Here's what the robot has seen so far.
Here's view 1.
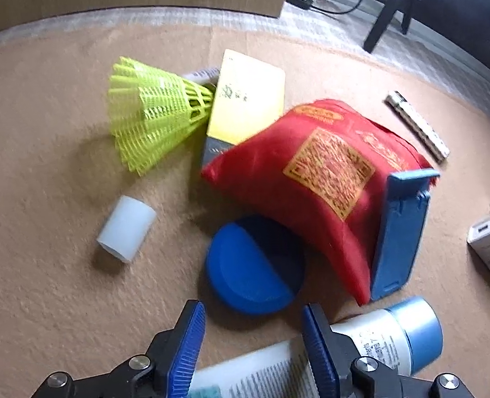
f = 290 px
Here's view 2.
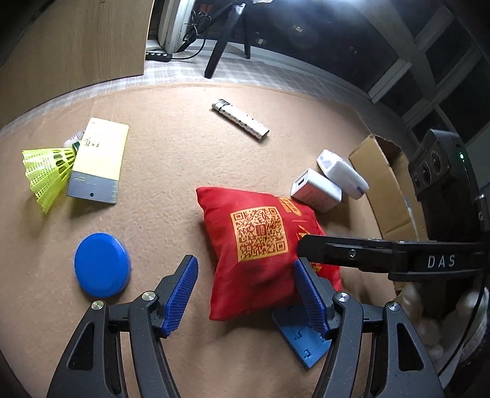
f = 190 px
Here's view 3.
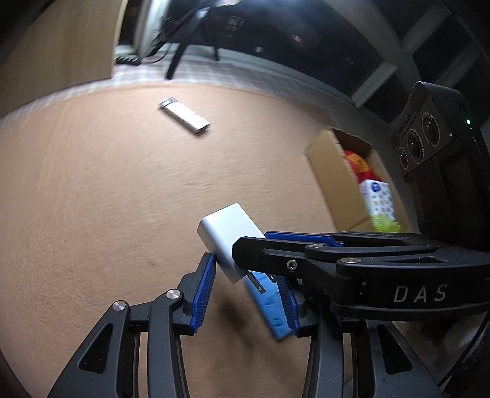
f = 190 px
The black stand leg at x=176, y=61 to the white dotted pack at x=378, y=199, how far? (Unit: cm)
approximately 41.4cm
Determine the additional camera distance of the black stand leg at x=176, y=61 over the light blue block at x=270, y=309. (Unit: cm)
approximately 8.5cm
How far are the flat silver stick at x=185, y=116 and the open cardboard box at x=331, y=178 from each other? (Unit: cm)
approximately 22.3cm
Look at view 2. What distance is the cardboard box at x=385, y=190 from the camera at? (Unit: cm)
approximately 22.6cm
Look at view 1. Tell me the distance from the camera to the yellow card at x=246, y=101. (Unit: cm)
approximately 16.8cm
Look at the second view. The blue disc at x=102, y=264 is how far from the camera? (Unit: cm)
approximately 10.6cm
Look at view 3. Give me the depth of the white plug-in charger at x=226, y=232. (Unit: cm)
approximately 12.0cm
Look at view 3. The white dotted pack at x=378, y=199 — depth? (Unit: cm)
approximately 23.6cm
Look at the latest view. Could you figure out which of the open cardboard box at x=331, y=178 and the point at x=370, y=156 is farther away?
the point at x=370, y=156
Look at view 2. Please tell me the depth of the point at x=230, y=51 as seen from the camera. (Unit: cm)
approximately 33.6cm
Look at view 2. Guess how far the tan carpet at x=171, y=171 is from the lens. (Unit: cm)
approximately 17.0cm
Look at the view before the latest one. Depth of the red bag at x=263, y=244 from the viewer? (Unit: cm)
approximately 12.0cm
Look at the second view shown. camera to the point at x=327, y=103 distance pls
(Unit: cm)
approximately 37.6cm
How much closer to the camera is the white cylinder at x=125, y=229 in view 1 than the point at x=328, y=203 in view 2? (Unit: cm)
6.2cm
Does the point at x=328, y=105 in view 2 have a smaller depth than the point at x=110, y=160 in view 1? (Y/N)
N
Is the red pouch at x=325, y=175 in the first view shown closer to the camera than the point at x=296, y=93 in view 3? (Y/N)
Y
